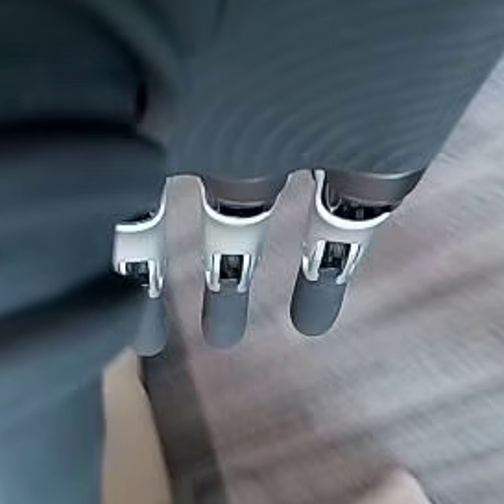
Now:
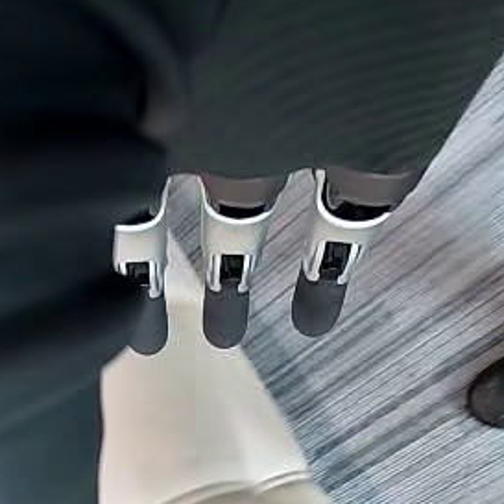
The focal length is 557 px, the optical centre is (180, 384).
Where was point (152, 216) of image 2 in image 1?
on the gripper
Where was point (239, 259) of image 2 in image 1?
on the gripper
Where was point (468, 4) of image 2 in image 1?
on the gripper
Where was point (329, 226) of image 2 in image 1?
on the gripper
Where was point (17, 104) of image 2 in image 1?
on the gripper
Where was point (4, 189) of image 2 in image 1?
on the gripper
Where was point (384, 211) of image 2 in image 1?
on the gripper
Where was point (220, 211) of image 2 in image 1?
on the gripper
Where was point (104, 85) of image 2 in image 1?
on the gripper
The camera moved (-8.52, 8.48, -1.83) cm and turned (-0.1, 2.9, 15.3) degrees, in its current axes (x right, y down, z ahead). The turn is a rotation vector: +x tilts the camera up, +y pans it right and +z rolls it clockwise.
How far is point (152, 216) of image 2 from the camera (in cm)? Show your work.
Same point in image 1: it moves with the camera, so can't triangulate
Depth ≈ 13.2 cm
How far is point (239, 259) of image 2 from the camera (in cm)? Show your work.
Same point in image 1: it moves with the camera, so can't triangulate
Depth ≈ 17.1 cm
